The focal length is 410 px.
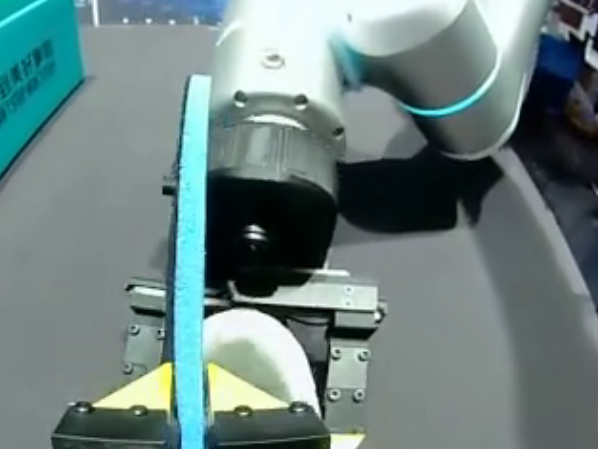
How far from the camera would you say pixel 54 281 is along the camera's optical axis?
254 millimetres

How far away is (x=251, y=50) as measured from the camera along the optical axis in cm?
23.6

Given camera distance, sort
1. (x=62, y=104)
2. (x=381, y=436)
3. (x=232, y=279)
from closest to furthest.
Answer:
(x=232, y=279)
(x=381, y=436)
(x=62, y=104)

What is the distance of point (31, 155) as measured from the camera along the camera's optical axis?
34.9cm

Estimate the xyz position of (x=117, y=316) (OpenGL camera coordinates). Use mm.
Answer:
(-120, -63, -248)

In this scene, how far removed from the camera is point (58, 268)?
263 millimetres

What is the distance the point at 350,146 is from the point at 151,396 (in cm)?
38.5

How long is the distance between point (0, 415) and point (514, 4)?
0.48 meters

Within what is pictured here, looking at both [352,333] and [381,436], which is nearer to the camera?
[352,333]

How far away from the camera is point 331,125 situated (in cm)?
23.2

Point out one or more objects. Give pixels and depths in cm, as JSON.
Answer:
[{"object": "thin blue insole", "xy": [188, 182], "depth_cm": 11.7}]

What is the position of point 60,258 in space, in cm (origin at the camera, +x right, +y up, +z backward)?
(-18.0, -2.7, -26.9)

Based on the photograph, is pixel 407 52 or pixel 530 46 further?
pixel 530 46

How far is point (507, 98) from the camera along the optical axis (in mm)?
279

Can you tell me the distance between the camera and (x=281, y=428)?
0.08 meters

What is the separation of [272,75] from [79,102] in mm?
339

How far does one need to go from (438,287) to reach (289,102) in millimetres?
193

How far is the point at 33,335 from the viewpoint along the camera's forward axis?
221 millimetres
